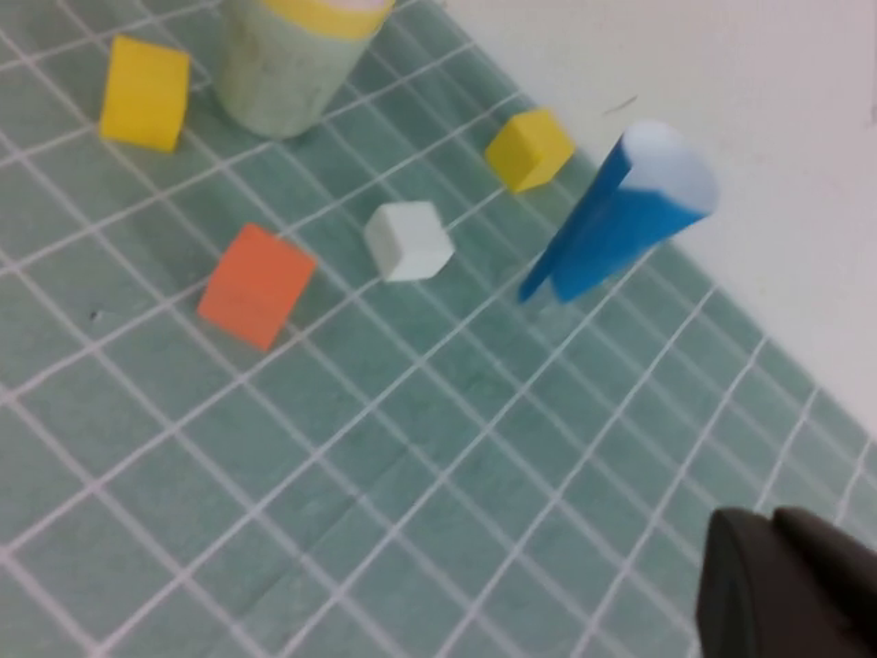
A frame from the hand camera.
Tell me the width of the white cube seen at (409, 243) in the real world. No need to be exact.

About 4 centimeters across.

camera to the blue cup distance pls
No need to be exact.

38 centimeters or so.

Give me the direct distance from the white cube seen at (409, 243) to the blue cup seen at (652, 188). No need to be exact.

Looks like 13 centimeters.

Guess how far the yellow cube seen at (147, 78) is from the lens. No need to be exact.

Close to 40 centimeters.

